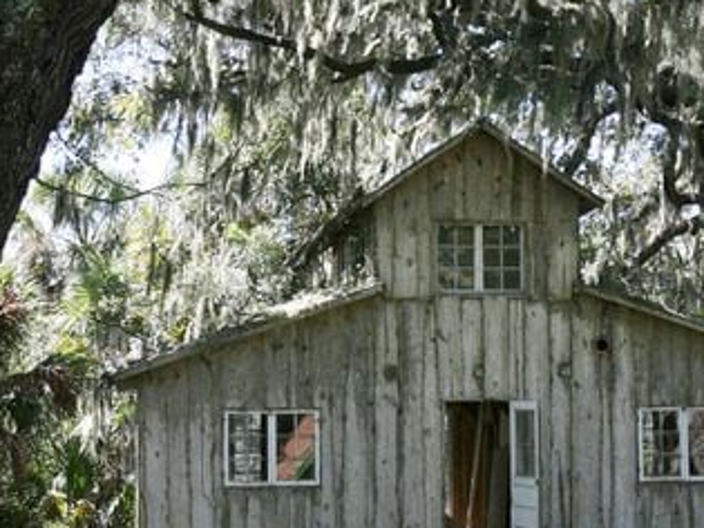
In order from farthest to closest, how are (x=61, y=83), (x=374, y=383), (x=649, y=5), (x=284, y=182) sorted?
1. (x=284, y=182)
2. (x=374, y=383)
3. (x=649, y=5)
4. (x=61, y=83)

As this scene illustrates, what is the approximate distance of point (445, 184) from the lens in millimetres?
18580

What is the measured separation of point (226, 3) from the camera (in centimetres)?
1647

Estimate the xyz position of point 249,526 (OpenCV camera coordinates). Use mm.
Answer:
(-1060, 2709, 18042)

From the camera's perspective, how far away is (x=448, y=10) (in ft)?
55.0

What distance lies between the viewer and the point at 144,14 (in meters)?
16.0

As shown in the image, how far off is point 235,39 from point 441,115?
291cm

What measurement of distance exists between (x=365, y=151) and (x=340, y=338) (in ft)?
9.56

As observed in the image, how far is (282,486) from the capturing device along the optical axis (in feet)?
59.3

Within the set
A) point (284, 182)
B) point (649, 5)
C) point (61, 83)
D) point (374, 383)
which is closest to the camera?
point (61, 83)

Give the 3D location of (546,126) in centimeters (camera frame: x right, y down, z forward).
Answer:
(192, -136, 1726)

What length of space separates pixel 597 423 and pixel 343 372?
2.83m

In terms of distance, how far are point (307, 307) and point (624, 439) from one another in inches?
148

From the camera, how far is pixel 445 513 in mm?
18409

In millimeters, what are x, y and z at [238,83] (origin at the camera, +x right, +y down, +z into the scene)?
(-1166, -1841, 17964)

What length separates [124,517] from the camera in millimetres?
25104

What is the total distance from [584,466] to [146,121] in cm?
635

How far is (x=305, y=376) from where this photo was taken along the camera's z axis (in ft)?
59.8

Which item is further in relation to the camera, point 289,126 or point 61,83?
point 289,126

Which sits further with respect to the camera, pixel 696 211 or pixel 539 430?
pixel 696 211

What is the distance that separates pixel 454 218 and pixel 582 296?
1621 mm

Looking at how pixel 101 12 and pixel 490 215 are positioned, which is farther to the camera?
pixel 490 215

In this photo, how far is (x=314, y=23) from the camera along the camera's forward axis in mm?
16303
